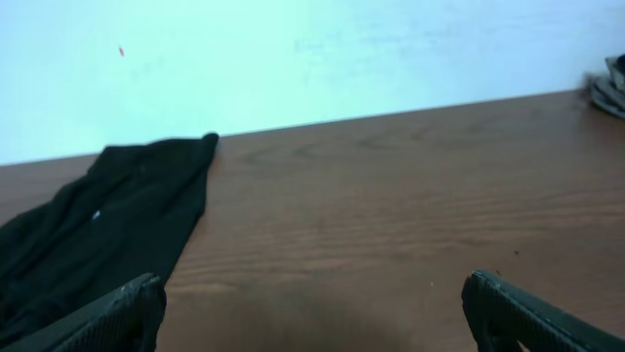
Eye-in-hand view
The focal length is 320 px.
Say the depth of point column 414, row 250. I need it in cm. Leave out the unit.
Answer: 34.0
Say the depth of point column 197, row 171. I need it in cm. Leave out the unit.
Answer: 48.7
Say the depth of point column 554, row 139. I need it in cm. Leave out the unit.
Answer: 51.2
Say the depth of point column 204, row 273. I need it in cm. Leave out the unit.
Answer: 33.2
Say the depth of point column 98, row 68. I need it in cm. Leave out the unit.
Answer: 50.4
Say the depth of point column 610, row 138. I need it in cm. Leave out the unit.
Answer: 50.1
